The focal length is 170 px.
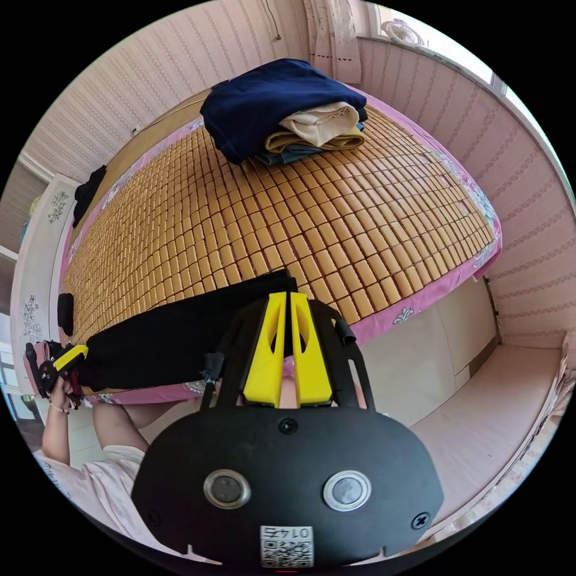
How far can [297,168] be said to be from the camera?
0.257 meters

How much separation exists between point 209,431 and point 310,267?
0.210 meters

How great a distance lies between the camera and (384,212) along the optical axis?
0.223m

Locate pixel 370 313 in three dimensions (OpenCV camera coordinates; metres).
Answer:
(0.104, 0.026, 0.203)

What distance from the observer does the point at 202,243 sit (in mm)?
257

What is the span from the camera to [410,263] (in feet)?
0.667

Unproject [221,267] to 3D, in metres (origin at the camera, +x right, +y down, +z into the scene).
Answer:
(-0.106, -0.040, 0.245)

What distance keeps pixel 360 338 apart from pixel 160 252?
0.391 meters

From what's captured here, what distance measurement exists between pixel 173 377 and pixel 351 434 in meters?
0.293

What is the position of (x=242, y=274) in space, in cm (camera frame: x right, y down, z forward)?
(-6.9, -2.7, 23.9)

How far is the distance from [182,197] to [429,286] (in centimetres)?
49.7

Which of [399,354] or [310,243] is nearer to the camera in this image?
[310,243]

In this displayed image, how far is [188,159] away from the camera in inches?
12.68

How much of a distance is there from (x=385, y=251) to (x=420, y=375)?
2.441 feet

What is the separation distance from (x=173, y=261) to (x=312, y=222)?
0.834 ft

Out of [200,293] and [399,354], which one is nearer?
[200,293]

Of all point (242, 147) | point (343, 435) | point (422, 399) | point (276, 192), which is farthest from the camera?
point (422, 399)

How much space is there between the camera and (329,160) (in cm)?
25.2

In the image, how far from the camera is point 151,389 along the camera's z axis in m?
0.240

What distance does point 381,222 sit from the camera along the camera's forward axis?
0.723ft

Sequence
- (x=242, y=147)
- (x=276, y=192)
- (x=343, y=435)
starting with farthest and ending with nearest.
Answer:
(x=276, y=192) → (x=242, y=147) → (x=343, y=435)

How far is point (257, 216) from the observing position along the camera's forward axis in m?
0.251
